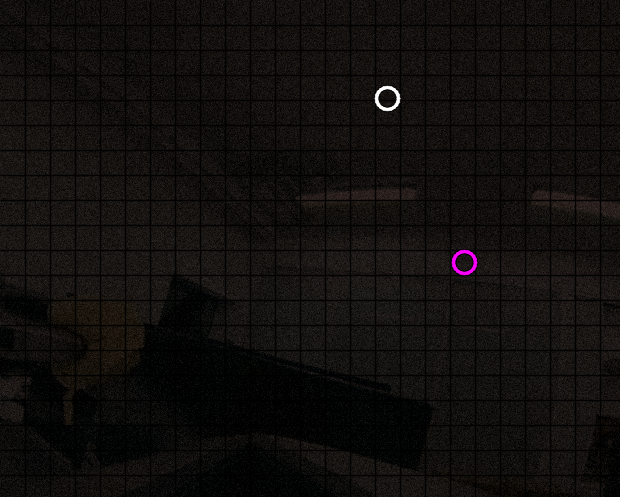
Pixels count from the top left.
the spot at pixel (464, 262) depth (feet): 9
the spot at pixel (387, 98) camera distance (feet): 8
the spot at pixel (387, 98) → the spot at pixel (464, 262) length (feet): 6
